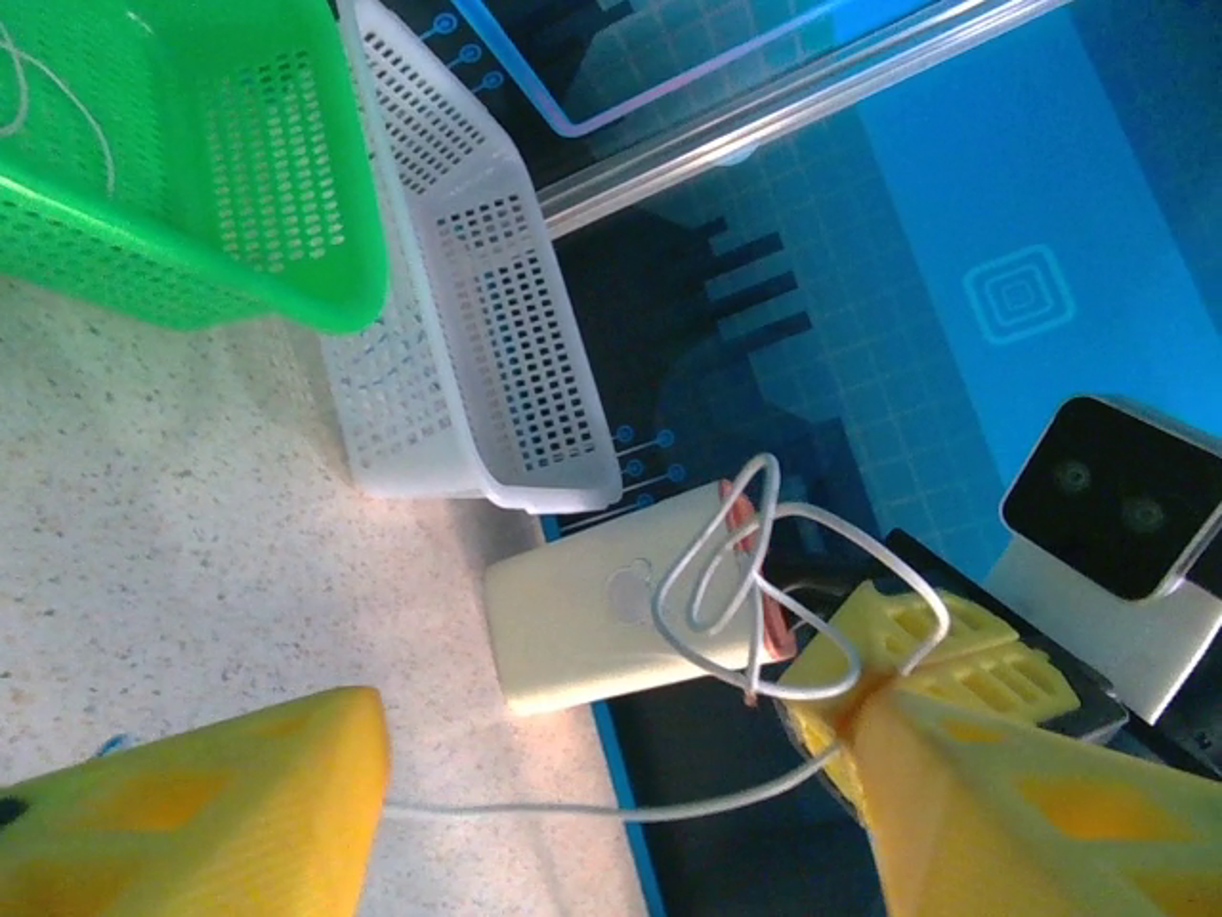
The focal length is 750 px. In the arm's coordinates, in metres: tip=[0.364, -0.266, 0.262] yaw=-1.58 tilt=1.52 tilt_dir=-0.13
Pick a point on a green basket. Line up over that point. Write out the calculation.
Green basket: at (239, 214)
Where the gripper would land: left of the picture
Gap right in the picture ≈ -0.054 m, after correcting for the viewing angle (in raw pixels, the point is right of the landing spot)
Gap up in the picture ≈ 0.349 m
Picture right, in the arm's axes = (cos(yaw), sin(yaw)) = (cos(-1.58), sin(-1.58)) = (-0.009, -1.000)
Picture up, in the arm's axes = (-sin(yaw), cos(yaw)) = (1.000, -0.009)
Move = gap right * picture right + gap up * picture up = -0.054 * (-0.009, -1.000) + 0.349 * (1.000, -0.009) = (0.349, 0.051) m
New position = tip + move = (0.364, -0.266) + (0.349, 0.051) = (0.713, -0.215) m
Distance to move = sqrt(0.349^2 + 0.051^2) = 0.353 m
Lined up before the move (within 0.02 m)? 0.353 >= 0.02, so no
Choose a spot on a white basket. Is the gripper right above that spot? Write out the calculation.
White basket: at (413, 377)
Where the gripper would land: left of the picture
Gap right in the picture ≈ 0.060 m
Gap up in the picture ≈ 0.319 m
Picture right, in the arm's axes = (cos(yaw), sin(yaw)) = (cos(-1.58), sin(-1.58)) = (-0.009, -1.000)
Picture up, in the arm's axes = (-sin(yaw), cos(yaw)) = (1.000, -0.009)
Move = gap right * picture right + gap up * picture up = 0.060 * (-0.009, -1.000) + 0.319 * (1.000, -0.009) = (0.318, -0.063) m
New position = tip + move = (0.364, -0.266) + (0.318, -0.063) = (0.682, -0.329) m
Distance to move = sqrt(0.318^2 + (-0.063)^2) = 0.324 m
Lined up (within 0.02 m)? 0.324 >= 0.02, so no
